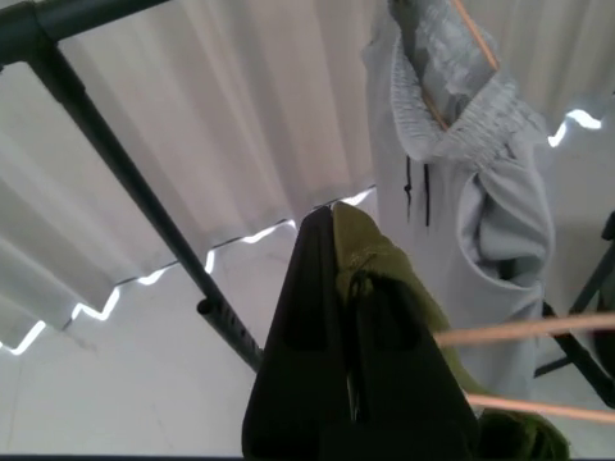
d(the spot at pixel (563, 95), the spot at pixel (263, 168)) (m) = 1.13
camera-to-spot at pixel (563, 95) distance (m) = 1.53
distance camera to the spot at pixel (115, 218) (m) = 1.34
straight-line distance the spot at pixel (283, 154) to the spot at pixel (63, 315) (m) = 1.02
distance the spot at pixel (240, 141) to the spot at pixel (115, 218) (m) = 0.48
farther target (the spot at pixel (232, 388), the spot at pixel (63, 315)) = spot at pixel (63, 315)
